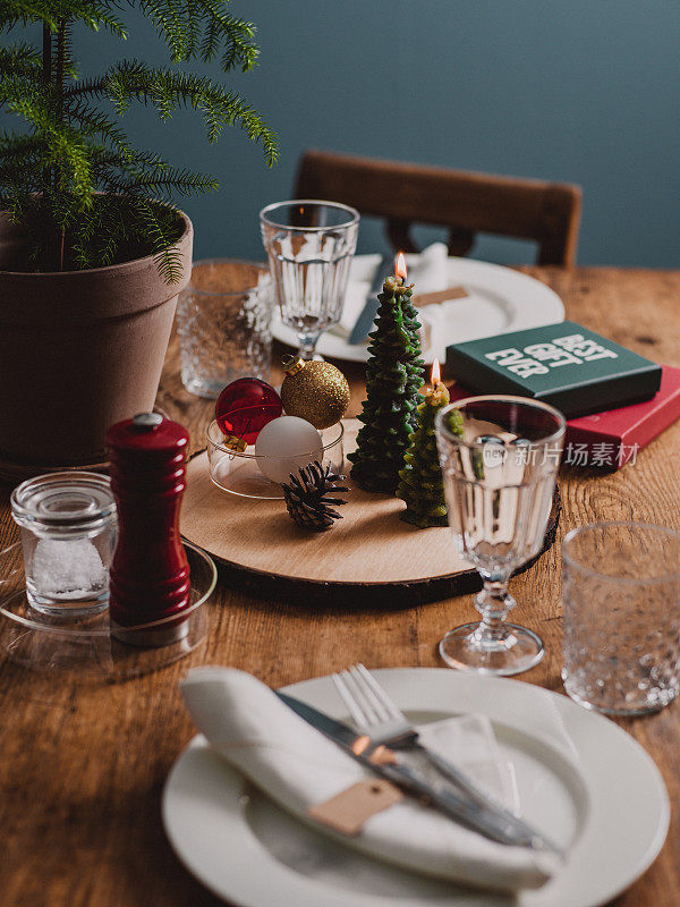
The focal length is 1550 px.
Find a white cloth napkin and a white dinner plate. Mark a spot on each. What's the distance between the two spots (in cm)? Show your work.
White cloth napkin: pixel (331, 773), depth ≈ 76.8 cm
White dinner plate: pixel (465, 314), depth ≈ 139.9 cm
Gap across the image ≈ 30.7 cm
Depth gap = 139.9 − 76.8 = 63.1 cm
Straight-line distance = √(gap across the image² + depth gap²) = √(30.7² + 63.1²) = 70.2 cm
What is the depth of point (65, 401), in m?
1.07
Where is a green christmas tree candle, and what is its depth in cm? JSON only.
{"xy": [389, 389], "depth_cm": 106.5}
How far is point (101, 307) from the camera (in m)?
1.03
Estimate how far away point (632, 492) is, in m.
1.10
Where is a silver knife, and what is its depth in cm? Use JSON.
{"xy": [419, 785], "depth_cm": 75.7}
